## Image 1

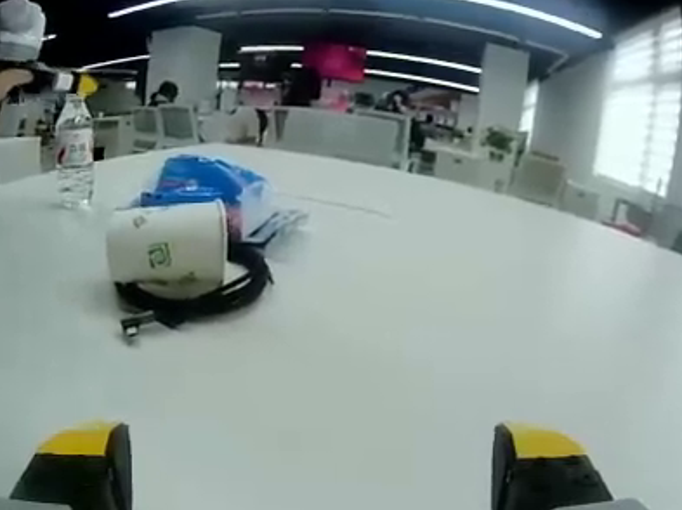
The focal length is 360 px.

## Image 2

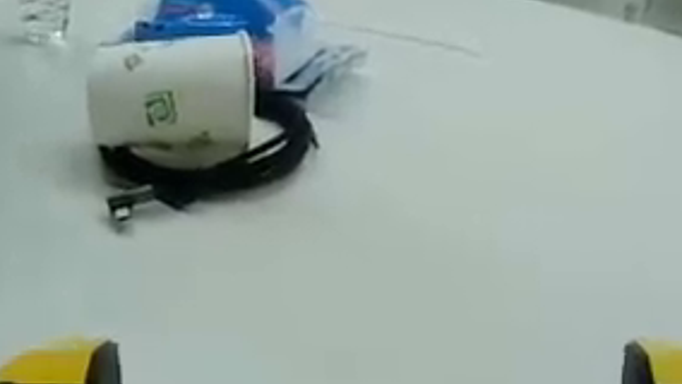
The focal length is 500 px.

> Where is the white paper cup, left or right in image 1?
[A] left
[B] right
A
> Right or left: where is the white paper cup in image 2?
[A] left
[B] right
A
